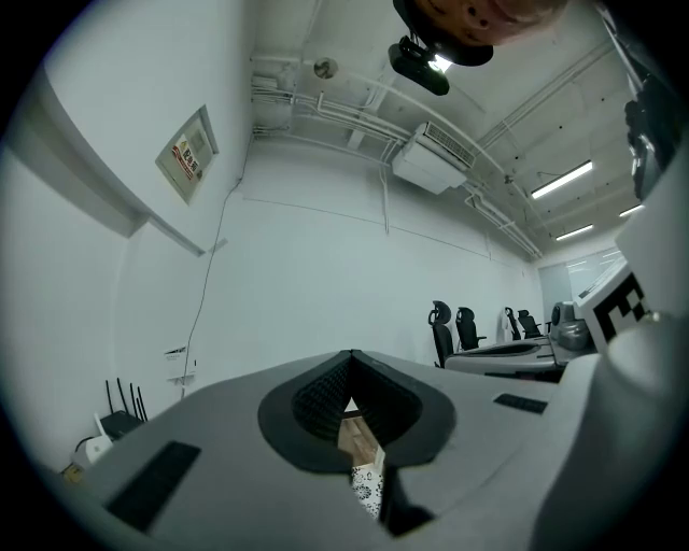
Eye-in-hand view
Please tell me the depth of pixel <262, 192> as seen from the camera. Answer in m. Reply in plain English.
Relative to the camera, pixel <262, 192> sits at a depth of 1.373 m.

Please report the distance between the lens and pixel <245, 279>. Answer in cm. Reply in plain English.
In camera coordinates, pixel <245, 279> has a depth of 120.6 cm.

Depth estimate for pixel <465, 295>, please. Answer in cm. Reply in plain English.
Pixel <465, 295> lies at roughly 202.4 cm from the camera.

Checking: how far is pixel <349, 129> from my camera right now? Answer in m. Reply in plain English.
The distance from the camera to pixel <349, 129> is 1.565 m.

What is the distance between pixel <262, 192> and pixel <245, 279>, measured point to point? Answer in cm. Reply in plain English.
Pixel <262, 192> and pixel <245, 279> sit about 85.6 cm from each other.

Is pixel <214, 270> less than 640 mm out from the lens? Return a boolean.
false

